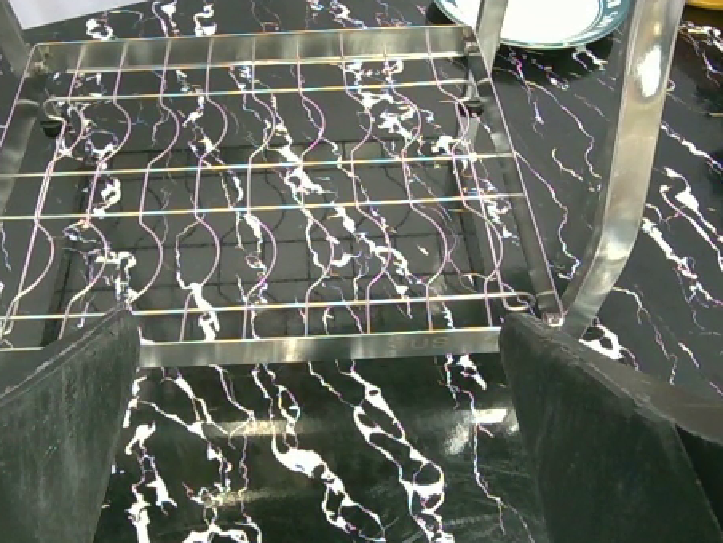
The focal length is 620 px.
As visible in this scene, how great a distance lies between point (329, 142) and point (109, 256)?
0.675ft

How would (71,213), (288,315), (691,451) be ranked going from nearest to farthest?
(691,451), (288,315), (71,213)

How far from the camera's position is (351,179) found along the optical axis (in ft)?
1.689

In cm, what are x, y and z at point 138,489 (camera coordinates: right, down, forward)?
(-13.6, 13.2, 37.5)

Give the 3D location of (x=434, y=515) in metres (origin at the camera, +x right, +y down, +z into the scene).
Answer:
(0.043, 0.143, 0.372)

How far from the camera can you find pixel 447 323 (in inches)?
17.44

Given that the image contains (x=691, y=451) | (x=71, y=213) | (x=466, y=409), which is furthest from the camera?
(x=71, y=213)

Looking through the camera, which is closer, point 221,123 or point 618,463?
point 618,463

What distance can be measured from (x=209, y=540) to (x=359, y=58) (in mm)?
425

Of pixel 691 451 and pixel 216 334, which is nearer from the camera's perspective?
pixel 691 451

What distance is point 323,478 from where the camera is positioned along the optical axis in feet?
1.253

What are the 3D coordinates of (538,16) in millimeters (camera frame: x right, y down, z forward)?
(180, -259, 631)

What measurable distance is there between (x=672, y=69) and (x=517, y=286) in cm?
30.8

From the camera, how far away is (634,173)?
293 mm

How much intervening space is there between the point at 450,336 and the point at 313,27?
407 millimetres

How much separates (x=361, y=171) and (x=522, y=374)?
0.397 metres

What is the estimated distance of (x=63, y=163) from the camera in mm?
519

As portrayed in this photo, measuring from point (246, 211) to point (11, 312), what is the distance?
18.7 cm

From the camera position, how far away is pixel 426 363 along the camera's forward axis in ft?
1.395

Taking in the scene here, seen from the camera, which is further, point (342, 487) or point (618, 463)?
point (342, 487)

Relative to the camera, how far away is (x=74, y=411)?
0.107 meters

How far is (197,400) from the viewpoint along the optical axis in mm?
407

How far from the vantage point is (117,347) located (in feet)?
0.427
